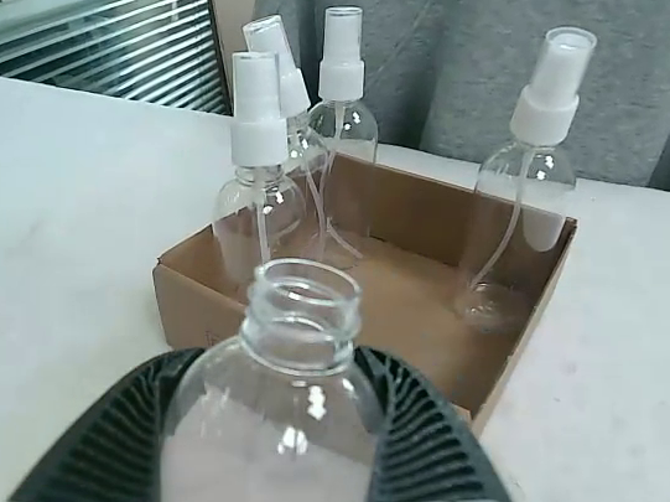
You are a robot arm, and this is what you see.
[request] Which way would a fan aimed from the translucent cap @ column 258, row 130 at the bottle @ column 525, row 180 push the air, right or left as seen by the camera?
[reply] right
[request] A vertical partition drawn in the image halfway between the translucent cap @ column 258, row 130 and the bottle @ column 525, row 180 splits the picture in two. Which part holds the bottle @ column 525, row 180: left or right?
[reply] right
